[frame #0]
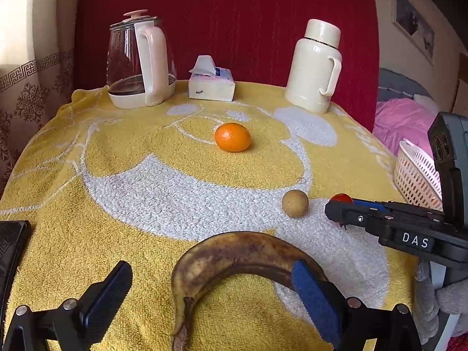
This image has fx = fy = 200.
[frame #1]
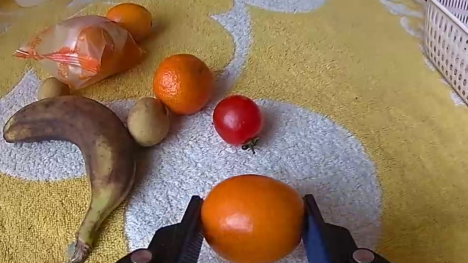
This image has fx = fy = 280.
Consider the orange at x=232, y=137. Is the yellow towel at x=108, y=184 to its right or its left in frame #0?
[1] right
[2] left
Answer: 2
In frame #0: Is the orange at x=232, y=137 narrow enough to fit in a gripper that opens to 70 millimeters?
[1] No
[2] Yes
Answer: 2
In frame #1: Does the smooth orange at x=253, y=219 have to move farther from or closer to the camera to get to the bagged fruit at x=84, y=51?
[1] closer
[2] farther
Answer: 2
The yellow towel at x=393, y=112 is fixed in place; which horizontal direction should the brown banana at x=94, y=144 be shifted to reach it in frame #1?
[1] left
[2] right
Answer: 2
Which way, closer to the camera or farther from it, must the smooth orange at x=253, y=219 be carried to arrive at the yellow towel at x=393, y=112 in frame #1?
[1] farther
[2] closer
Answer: 1
